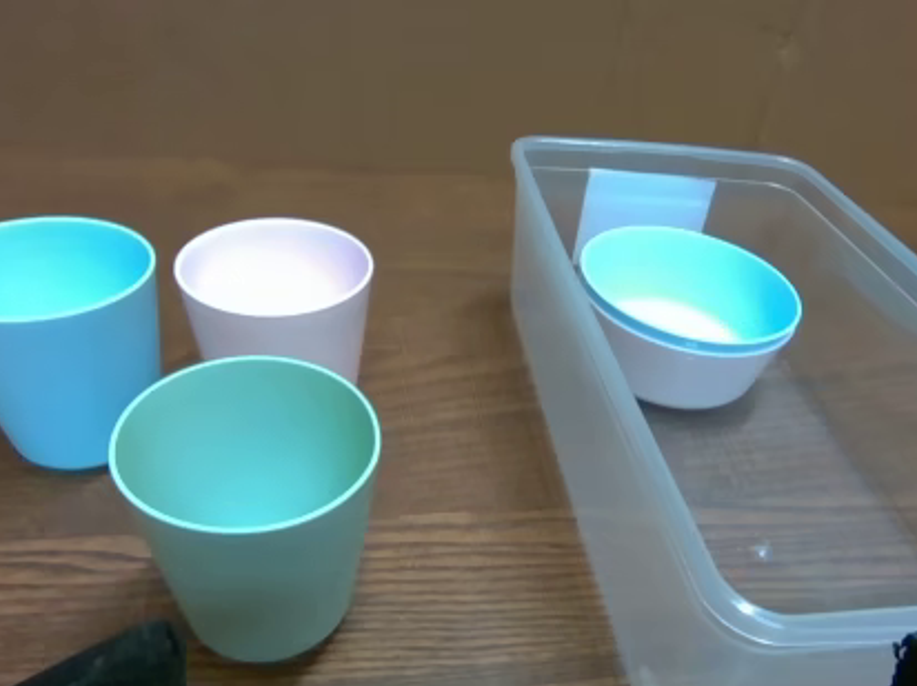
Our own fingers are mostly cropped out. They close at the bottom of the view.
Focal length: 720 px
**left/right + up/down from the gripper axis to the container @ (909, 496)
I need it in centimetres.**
right: 17.8 / down: 12.4

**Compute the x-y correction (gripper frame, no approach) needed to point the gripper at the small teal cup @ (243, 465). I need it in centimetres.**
left: 11.0 / down: 6.5

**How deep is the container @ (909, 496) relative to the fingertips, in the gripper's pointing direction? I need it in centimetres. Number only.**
22.4

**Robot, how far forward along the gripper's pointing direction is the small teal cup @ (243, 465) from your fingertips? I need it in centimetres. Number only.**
15.5

